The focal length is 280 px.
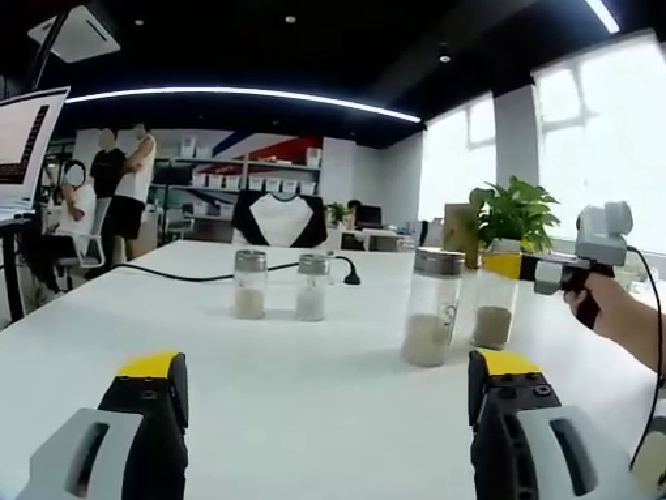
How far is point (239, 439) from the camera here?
14.1 cm

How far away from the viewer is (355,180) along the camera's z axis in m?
5.226

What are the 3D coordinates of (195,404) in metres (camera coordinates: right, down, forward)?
(-0.102, 0.117, 0.165)

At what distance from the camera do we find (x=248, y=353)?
262mm

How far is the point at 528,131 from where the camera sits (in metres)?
2.110

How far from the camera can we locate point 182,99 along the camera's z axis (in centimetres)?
367.7

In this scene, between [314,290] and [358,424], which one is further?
[314,290]

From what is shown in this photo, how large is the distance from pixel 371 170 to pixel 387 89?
213.9 centimetres

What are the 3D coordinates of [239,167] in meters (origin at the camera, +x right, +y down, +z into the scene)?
(-1.730, -1.509, 4.747)

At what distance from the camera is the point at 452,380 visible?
0.756 feet

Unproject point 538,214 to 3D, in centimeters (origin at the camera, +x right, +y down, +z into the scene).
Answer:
(70.9, -11.1, 75.3)

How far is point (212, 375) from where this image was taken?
8.24 inches

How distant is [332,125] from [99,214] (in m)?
4.259

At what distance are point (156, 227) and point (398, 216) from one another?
4021 mm

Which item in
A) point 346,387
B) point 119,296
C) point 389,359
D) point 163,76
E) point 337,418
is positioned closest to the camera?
point 337,418

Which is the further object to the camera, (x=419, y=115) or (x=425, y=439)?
(x=419, y=115)

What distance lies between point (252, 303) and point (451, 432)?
283mm

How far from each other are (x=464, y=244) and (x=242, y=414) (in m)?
0.985

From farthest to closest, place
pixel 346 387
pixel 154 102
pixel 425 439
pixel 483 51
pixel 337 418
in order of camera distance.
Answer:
1. pixel 154 102
2. pixel 483 51
3. pixel 346 387
4. pixel 337 418
5. pixel 425 439

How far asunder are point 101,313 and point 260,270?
234mm

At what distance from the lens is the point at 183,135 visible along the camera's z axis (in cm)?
437.8

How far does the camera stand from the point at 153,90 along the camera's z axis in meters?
2.892

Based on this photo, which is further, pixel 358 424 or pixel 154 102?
pixel 154 102
